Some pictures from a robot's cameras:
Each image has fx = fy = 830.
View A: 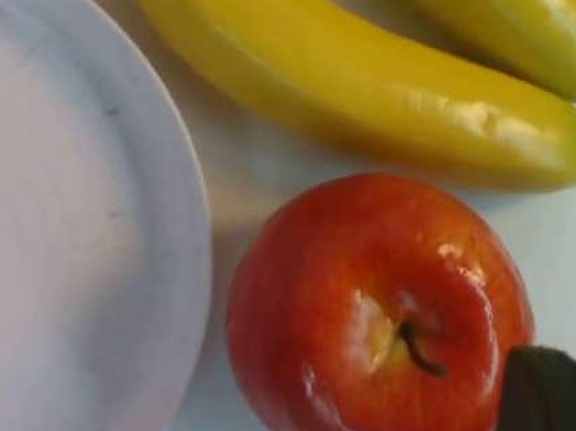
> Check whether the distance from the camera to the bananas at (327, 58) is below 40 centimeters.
Yes
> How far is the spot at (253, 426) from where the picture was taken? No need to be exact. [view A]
26 centimeters
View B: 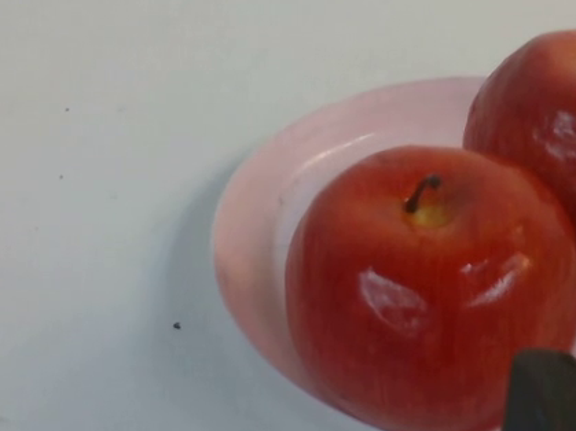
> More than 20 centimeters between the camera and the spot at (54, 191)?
Yes
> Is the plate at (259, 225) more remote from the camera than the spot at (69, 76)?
No
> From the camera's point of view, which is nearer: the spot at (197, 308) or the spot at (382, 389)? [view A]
The spot at (382, 389)
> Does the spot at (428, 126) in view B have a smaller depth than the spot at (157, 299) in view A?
No
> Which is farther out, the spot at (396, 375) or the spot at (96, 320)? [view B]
The spot at (96, 320)
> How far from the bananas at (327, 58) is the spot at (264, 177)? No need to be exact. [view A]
5 centimeters
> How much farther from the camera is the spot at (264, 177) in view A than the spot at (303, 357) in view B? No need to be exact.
3 centimeters
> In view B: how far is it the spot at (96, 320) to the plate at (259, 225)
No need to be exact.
7 centimeters
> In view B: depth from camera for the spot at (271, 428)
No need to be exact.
25 centimeters
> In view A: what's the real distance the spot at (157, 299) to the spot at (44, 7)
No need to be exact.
9 centimeters
